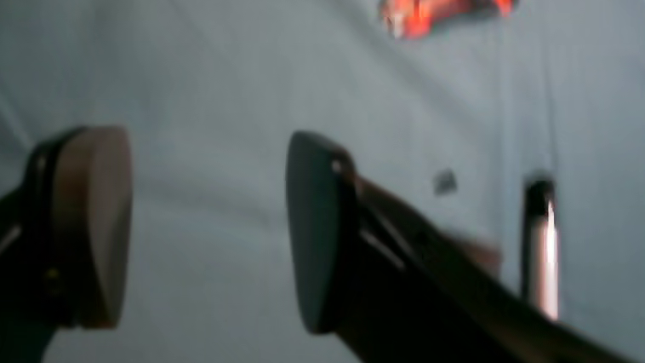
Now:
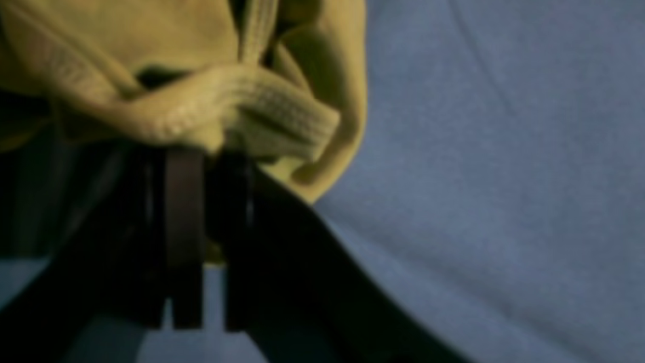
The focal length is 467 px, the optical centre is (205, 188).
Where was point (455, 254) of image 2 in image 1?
[215, 178]
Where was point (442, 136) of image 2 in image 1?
[182, 91]
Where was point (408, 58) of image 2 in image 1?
[140, 34]
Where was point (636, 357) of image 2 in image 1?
hidden
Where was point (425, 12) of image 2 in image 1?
out of view
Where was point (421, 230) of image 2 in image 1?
[185, 166]
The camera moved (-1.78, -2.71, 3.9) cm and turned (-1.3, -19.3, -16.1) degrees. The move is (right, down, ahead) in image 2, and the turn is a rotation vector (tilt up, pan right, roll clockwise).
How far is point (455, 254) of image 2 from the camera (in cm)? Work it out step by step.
Match in image 1: (215, 178)
Lens distortion: small
With the camera's turn undone = (215, 178) rotated by (1.3, 19.3, 16.1) degrees = (382, 193)
Shift in x = 382 − 455 = -73 px
Pixels from centre = 382 − 205 = 177 px
Depth = (focal length × move right − pixels from centre × move ahead) ÷ shift = (467 × (-1.78) − 177 × 3.9) ÷ (-73) = (-831.26 − 690.3) ÷ (-73) = -1521.56 ÷ (-73) = 20.8 cm
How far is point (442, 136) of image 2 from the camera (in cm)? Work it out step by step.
Match in image 1: (182, 91)
Lens distortion: small
With the camera's turn undone = (182, 91) rotated by (1.3, 19.3, 16.1) degrees = (373, 95)
Shift in x = 373 − 442 = -69 px
Pixels from centre = 373 − 205 = 168 px
Depth = (focal length × move right − pixels from centre × move ahead) ÷ shift = (467 × (-1.78) − 168 × 3.9) ÷ (-69) = (-831.26 − 655.2) ÷ (-69) = -1486.46 ÷ (-69) = 21.5 cm
